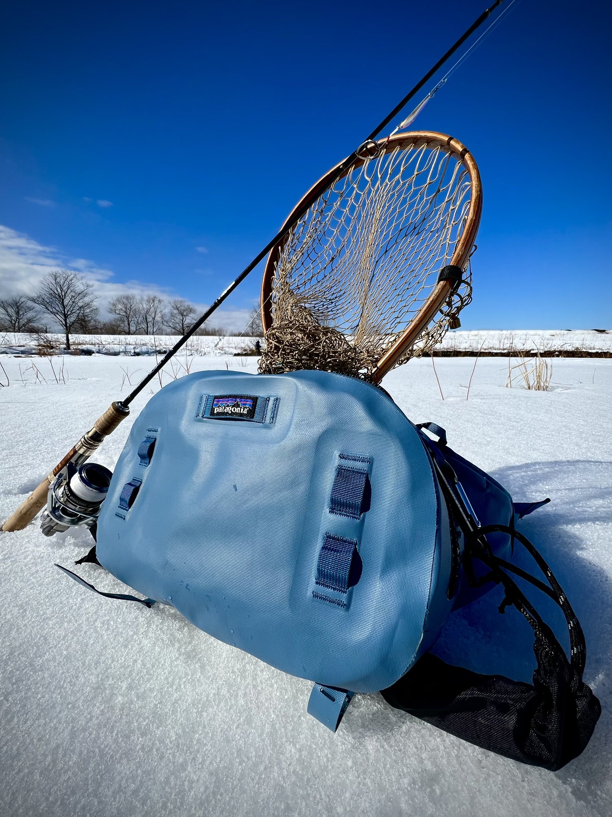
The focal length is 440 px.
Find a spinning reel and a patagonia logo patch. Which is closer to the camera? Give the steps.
Spinning reel: pixel (75, 498), depth: about 45.0 cm
Patagonia logo patch: pixel (237, 407), depth: about 35.3 cm
Compare the depths: 35.3 < 45.0
Closer to the camera: patagonia logo patch
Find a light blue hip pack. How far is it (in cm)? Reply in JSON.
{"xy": [292, 524], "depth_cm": 30.5}
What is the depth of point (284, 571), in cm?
29.8
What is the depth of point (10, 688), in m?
0.330
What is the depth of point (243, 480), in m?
0.327
